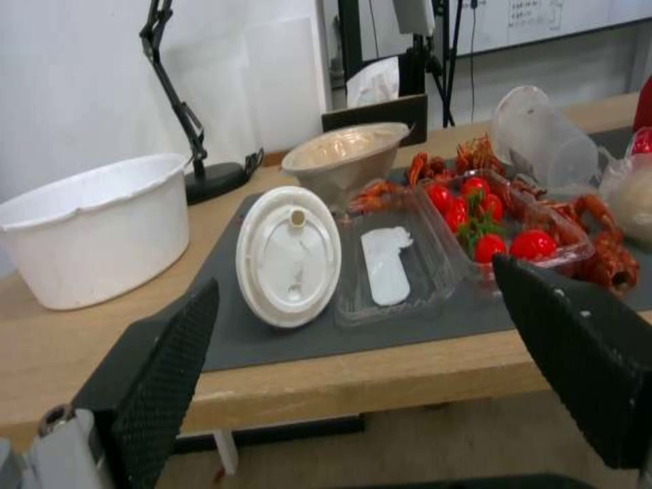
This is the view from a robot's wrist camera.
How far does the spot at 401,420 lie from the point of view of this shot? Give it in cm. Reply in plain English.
Measured from the camera, the spot at 401,420 is 115.5 cm away.

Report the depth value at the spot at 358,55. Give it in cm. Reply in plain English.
The photo places the spot at 358,55 at a depth of 91.0 cm.

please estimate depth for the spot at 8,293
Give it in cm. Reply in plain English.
The depth of the spot at 8,293 is 46.6 cm.

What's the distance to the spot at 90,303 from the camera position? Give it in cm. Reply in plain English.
Seen from the camera, the spot at 90,303 lies at a depth of 39.3 cm.

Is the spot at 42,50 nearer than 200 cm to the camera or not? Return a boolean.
True

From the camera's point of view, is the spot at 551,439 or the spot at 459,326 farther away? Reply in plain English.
In this photo, of the spot at 459,326 and the spot at 551,439, the more distant one is the spot at 551,439.

